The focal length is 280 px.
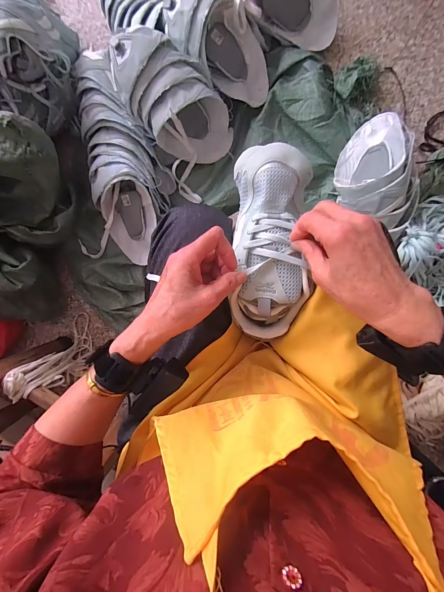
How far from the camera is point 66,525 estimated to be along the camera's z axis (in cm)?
23.7

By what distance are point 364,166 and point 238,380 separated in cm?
63.1

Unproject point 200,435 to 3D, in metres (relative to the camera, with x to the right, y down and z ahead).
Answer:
(-0.020, 0.130, 0.261)

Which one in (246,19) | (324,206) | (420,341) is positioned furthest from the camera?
(246,19)

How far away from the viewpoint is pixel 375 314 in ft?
0.832

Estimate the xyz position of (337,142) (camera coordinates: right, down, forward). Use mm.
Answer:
(290, -387, 701)

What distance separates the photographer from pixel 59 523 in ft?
0.769

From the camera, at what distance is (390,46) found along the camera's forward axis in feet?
2.318

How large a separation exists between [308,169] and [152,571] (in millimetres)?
400

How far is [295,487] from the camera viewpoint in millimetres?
214

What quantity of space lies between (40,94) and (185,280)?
68.5 centimetres

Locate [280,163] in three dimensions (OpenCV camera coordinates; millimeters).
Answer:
(69, -157, 329)

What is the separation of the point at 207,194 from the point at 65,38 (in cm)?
45.8

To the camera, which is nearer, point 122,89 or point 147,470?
point 147,470

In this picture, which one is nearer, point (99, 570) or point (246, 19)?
point (99, 570)

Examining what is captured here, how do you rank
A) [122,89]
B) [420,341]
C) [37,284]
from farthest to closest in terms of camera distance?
[37,284] > [122,89] > [420,341]

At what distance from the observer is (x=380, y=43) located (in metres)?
0.708

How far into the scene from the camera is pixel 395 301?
0.248m

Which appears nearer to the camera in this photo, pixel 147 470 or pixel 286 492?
pixel 286 492

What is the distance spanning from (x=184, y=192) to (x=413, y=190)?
1.800ft

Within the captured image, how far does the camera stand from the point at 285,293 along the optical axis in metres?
0.334

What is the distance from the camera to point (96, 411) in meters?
0.281

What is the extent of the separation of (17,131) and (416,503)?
0.768 m
